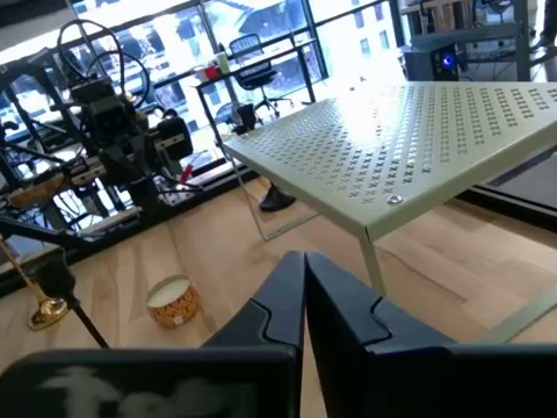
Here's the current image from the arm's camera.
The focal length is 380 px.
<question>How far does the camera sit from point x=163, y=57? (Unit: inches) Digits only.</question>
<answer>165</answer>
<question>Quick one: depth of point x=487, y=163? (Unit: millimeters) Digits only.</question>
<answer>237</answer>
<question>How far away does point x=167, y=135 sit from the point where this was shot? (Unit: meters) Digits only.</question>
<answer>0.56</answer>
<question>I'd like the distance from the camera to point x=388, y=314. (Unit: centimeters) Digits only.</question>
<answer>7</answer>
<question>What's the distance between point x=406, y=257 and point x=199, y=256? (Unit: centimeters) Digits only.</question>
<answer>30</answer>
